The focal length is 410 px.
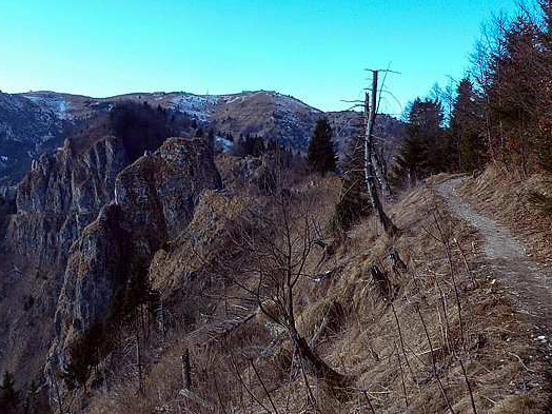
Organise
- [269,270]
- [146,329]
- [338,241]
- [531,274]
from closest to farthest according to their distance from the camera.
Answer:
[269,270]
[531,274]
[338,241]
[146,329]

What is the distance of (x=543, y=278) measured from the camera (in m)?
6.88

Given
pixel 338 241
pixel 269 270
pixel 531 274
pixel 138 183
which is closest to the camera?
pixel 269 270

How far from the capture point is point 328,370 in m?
5.65

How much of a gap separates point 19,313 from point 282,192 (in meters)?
72.5

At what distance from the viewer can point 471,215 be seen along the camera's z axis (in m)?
14.0

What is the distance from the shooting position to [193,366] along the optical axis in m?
10.6

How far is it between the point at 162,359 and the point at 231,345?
473 cm

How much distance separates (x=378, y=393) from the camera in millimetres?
4913

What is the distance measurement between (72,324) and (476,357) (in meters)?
48.5

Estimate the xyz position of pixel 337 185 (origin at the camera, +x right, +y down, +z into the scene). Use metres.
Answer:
(4.16, -1.39, 28.19)

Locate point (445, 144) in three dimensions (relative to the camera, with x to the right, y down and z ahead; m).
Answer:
(14.17, -5.15, 35.43)

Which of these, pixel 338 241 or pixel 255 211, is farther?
pixel 338 241

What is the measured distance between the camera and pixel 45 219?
68.9 meters

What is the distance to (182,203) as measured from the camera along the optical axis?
154ft

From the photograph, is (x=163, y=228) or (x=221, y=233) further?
(x=163, y=228)

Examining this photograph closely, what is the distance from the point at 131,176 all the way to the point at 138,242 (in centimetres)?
792

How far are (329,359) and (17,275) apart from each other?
77.7m

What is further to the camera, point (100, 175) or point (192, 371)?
point (100, 175)

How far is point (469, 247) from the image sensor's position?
9404 millimetres

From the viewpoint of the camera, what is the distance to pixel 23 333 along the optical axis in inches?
2356

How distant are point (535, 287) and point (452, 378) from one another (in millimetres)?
3143

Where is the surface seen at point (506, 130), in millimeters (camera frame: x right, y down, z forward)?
(10243, -3386, 18969)
